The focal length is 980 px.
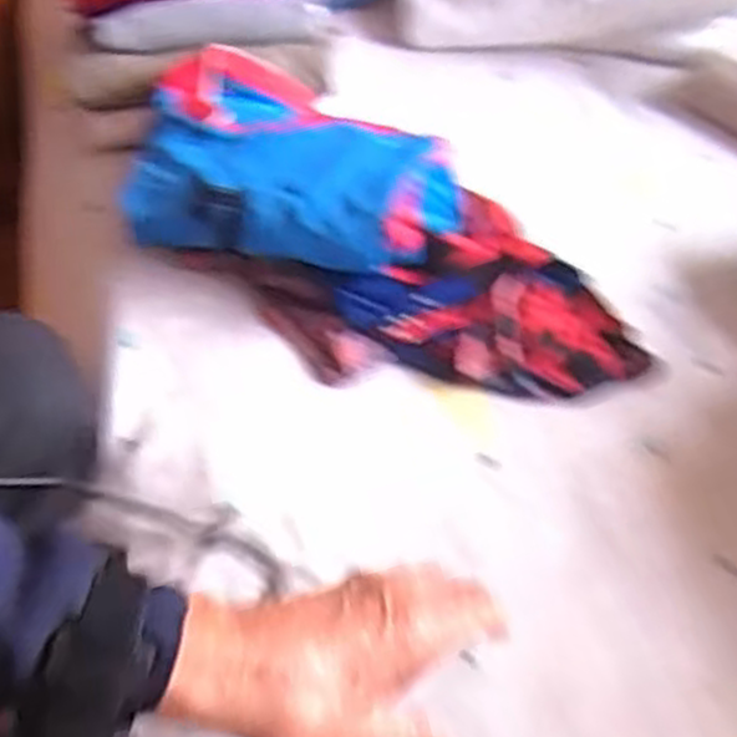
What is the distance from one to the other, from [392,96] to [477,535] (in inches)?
20.94

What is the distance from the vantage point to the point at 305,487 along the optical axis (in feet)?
2.036

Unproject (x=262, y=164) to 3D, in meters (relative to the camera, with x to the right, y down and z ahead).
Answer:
(-0.081, -0.155, 0.729)

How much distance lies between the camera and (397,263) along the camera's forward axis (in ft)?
2.323

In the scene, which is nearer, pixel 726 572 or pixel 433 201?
pixel 726 572

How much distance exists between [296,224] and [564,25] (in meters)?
0.524

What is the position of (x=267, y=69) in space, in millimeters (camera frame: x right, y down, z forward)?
(-90, -265, 838)

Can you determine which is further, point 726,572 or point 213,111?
point 213,111

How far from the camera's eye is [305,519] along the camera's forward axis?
0.606 metres

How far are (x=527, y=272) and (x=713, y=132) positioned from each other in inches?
14.26

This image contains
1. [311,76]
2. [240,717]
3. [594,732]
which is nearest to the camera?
[240,717]

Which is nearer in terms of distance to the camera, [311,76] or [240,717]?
[240,717]

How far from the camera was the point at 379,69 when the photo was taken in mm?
1026

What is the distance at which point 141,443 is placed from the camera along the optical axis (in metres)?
0.629

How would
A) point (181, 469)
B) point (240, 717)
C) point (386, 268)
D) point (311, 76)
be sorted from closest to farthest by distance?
point (240, 717) < point (181, 469) < point (386, 268) < point (311, 76)

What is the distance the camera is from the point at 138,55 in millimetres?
849

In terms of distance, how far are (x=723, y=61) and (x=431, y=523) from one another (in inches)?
25.40

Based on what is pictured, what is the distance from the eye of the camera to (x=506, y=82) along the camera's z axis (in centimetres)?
105.0

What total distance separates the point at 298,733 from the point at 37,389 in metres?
0.267

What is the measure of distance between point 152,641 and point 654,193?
28.02 inches

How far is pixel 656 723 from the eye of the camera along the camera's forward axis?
56.1 cm

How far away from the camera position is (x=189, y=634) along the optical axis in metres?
0.365

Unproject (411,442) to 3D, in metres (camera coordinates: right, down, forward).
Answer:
(0.028, 0.048, 0.664)
